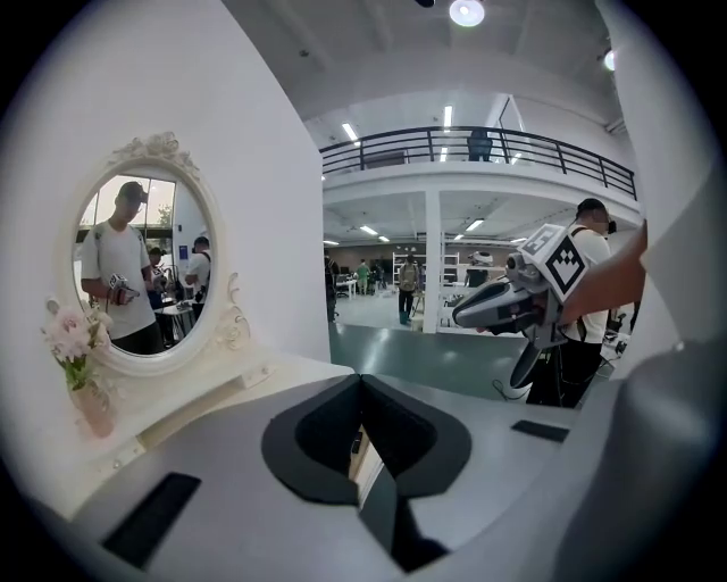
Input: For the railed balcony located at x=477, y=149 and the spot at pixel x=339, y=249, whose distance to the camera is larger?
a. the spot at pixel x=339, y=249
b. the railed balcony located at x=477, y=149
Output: a
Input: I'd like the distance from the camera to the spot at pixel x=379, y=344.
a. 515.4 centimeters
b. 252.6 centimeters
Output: b
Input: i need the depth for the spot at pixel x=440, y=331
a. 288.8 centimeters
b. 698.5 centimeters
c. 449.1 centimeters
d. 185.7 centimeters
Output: a
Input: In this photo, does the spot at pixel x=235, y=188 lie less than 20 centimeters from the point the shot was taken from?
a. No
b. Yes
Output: a
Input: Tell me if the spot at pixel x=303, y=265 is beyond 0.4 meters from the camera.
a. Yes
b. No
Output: a
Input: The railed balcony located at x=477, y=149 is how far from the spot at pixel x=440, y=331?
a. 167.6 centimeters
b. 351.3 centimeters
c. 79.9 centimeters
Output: b
